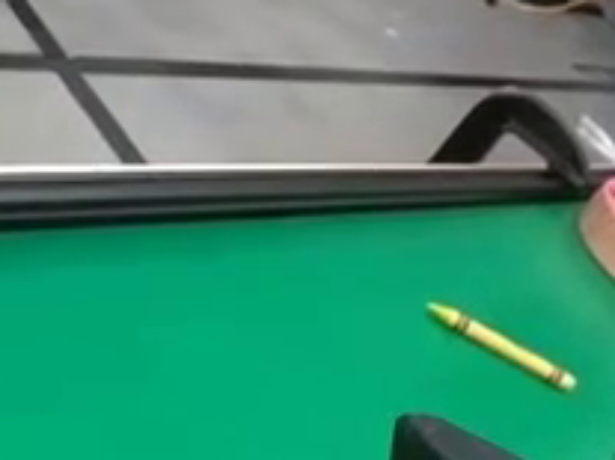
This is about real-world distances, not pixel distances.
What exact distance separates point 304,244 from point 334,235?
2.5cm

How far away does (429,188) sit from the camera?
0.57 meters

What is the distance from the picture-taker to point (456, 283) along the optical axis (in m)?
0.53

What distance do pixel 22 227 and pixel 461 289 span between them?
0.836 feet

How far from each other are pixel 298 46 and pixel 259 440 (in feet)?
5.11

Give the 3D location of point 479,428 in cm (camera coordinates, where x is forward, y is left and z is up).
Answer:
(44.6, -7.3, -8.9)

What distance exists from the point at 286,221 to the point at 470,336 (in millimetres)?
106

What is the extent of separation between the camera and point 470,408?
1.488 feet

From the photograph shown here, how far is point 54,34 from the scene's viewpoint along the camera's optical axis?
1415mm

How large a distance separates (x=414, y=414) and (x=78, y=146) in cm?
91.8

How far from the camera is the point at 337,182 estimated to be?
515 millimetres

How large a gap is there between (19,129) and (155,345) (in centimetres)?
92.0

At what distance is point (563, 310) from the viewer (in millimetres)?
578

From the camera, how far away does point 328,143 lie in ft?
5.35

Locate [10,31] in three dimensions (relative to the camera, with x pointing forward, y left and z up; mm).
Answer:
(1354, 428, 289)

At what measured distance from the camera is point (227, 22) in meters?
1.76

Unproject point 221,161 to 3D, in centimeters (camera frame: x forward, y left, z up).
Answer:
(140.9, 12.9, 9.8)

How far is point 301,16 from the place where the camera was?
197.7 cm
